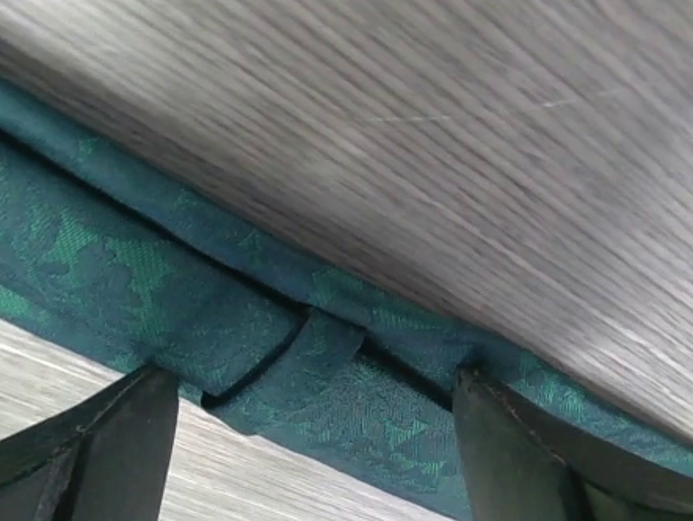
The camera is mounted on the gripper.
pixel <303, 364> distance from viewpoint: 12.9 cm
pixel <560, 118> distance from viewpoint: 10.2 cm
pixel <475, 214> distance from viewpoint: 11.6 cm
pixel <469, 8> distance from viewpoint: 9.1 cm
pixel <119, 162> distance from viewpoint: 10.9 cm
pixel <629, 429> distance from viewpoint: 15.5 cm
